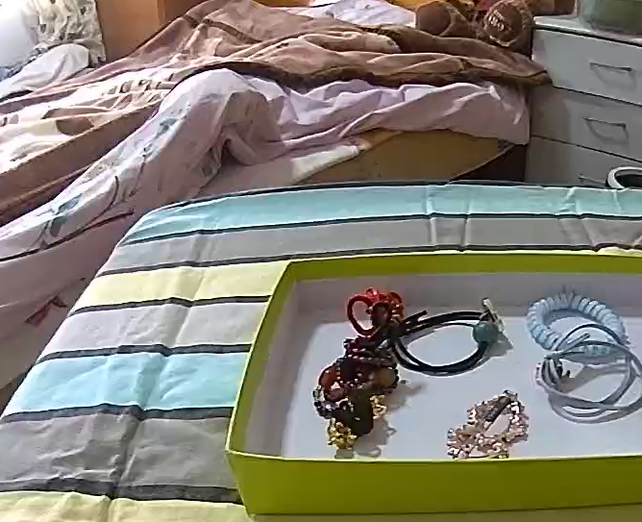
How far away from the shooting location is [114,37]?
254.8 cm

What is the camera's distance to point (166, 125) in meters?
0.78

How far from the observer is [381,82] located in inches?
45.84

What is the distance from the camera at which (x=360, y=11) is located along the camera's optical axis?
185.1 cm

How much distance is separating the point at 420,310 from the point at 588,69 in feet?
3.73

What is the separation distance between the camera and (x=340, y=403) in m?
0.25

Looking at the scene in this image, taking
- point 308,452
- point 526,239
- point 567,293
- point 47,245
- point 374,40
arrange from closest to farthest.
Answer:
point 308,452
point 567,293
point 526,239
point 47,245
point 374,40

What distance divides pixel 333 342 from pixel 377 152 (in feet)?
2.61

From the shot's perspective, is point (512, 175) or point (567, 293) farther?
point (512, 175)

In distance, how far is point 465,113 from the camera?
116.4cm

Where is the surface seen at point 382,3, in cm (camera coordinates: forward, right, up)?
(185.4, 16.3, 87.5)

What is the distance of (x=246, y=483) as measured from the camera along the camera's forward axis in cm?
21.0

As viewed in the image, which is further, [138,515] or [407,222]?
[407,222]

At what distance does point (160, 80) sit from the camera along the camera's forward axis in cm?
153.4

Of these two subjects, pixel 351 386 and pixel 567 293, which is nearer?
pixel 351 386

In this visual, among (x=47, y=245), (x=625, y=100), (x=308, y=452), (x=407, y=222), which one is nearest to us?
(x=308, y=452)

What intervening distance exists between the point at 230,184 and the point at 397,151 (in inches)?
14.28

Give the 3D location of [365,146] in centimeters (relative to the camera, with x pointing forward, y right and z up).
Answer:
(104.3, 7.3, 20.5)

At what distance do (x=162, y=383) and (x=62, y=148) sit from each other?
0.77 meters

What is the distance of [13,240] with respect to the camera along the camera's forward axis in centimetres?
63.0

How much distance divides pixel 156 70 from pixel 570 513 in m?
1.76

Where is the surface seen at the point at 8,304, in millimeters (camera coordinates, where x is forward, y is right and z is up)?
(607, -358, -27)

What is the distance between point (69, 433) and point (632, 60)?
4.212 feet
